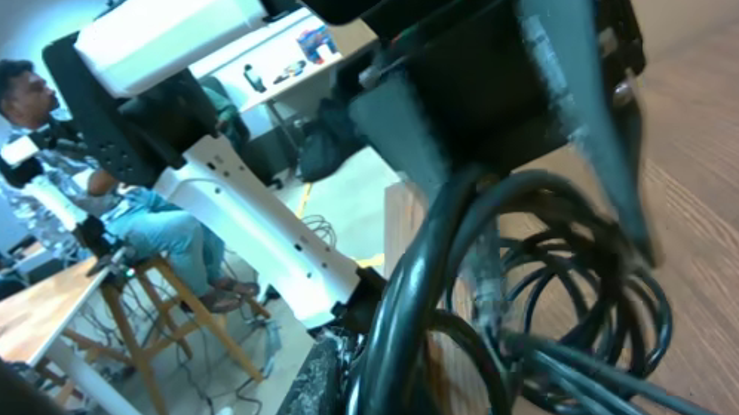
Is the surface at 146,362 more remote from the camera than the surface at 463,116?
Yes.
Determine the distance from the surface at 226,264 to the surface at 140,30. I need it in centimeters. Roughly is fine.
187
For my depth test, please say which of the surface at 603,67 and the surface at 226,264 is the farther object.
surface at 226,264
